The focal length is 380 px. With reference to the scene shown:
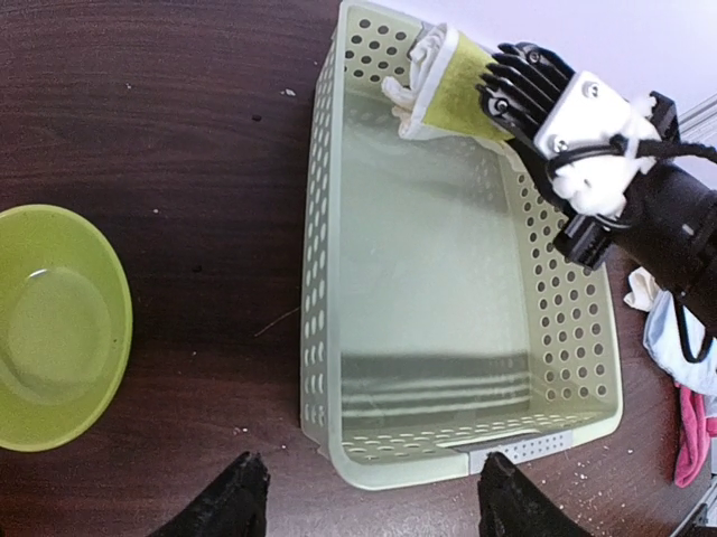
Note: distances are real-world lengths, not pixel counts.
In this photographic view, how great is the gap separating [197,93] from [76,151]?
0.323 ft

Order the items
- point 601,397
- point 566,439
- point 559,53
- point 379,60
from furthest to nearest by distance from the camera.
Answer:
point 559,53
point 379,60
point 601,397
point 566,439

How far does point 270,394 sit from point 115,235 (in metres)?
0.134

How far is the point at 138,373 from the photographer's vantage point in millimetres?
177

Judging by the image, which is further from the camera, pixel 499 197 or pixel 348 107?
pixel 499 197

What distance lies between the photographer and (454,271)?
0.285m

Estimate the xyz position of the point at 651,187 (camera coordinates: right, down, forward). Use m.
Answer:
(0.135, -0.044, 0.141)

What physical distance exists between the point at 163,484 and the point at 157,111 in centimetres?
24.2

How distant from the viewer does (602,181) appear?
0.134 metres

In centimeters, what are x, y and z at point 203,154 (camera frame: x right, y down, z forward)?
(-11.1, -8.4, 22.7)

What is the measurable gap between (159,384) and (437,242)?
21.6 centimetres

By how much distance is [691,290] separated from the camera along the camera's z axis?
13.0cm

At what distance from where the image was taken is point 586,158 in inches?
4.88

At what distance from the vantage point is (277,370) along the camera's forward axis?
0.211m

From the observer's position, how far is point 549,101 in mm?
117

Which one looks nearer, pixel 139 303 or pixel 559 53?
pixel 139 303

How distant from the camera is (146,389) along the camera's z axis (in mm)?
177
